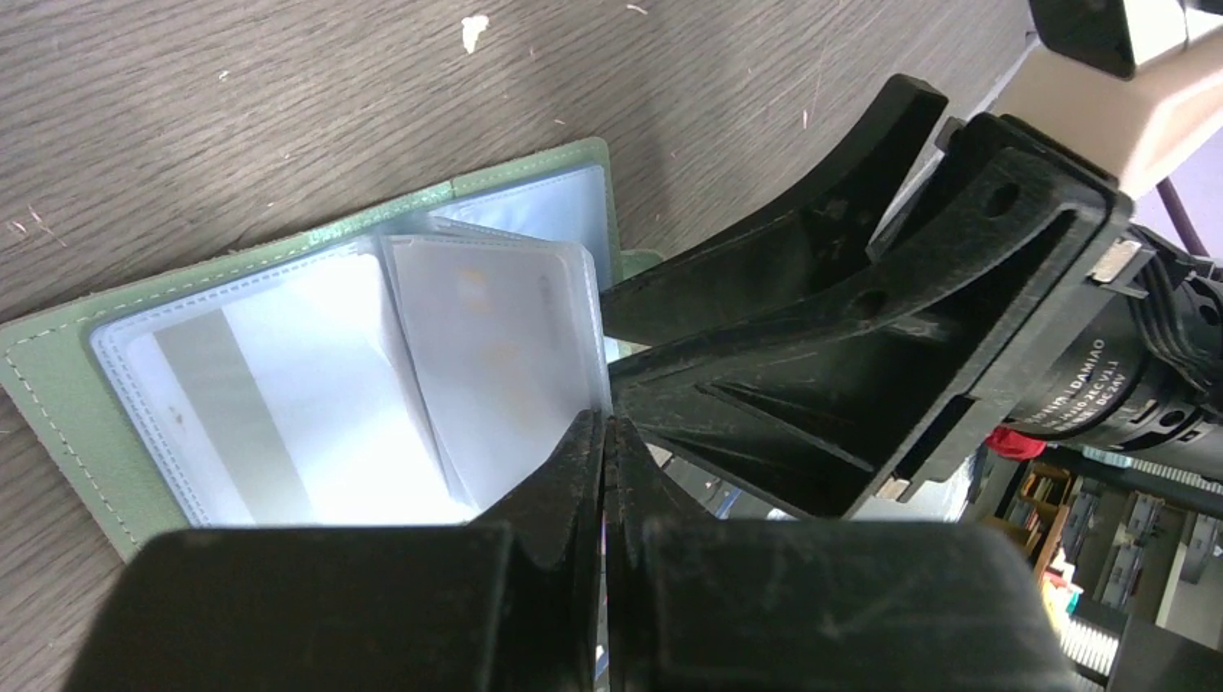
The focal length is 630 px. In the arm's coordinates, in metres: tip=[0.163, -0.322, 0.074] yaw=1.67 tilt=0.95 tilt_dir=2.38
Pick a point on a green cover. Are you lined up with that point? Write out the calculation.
Green cover: pixel (56, 385)
Going straight down, the gripper lands at: (460, 368)
Gap right in the picture ≈ -0.090 m
Gap up in the picture ≈ 0.019 m (measured parallel to the ground, though from here the point appears below the landing spot)
Picture right, in the arm's axes = (cos(yaw), sin(yaw)) = (cos(1.67), sin(1.67)) = (-0.099, 0.995)
Picture up, in the arm's axes = (-sin(yaw), cos(yaw)) = (-0.995, -0.099)
Move = gap right × picture right + gap up × picture up = -0.090 × (-0.099, 0.995) + 0.019 × (-0.995, -0.099) = (-0.010, -0.091) m
New position = tip + move = (0.163, -0.322) + (-0.010, -0.091) = (0.153, -0.413) m
Distance to move = √((-0.010)² + (-0.091)²) = 0.092 m
Lined up (within 0.02 m)? 0.092 ≥ 0.02, so no
